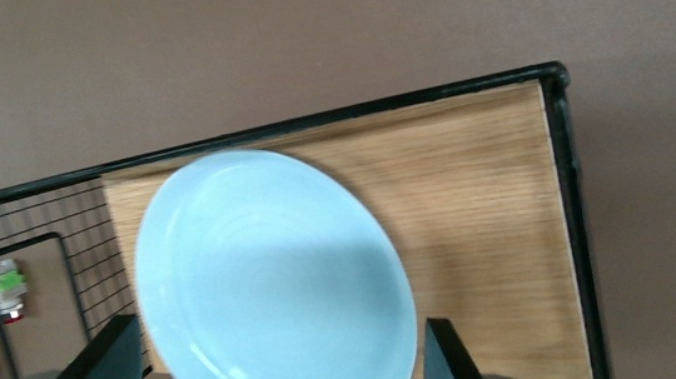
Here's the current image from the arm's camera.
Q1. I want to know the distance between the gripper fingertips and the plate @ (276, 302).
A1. 4.5in

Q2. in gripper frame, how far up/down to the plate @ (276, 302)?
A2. 1.4in down

